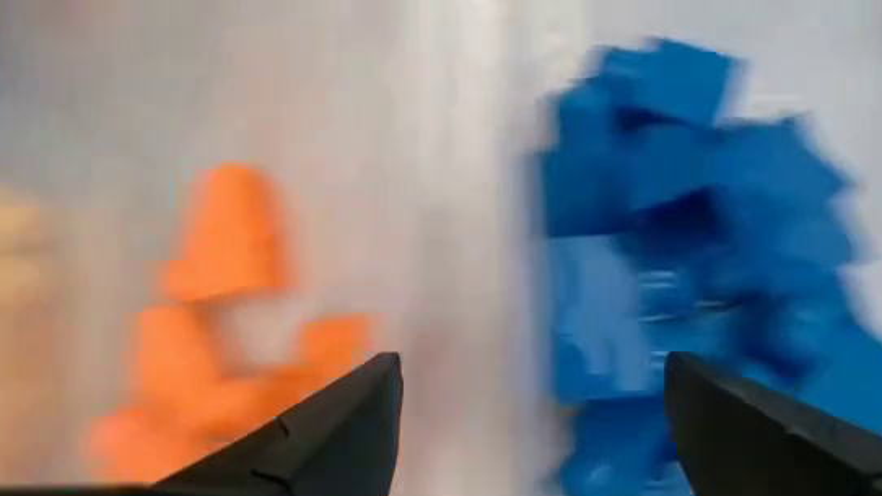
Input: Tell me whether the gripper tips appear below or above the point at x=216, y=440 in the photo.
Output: above
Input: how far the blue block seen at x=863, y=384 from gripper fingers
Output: roughly 16.8 cm
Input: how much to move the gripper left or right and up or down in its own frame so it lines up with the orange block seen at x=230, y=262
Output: left: 13.2 cm and down: 2.1 cm
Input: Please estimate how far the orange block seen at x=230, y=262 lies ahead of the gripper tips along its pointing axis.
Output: roughly 14.7 cm
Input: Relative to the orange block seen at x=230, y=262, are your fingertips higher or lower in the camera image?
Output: lower
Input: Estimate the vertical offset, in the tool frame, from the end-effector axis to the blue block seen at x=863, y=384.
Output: down: 5.0 cm
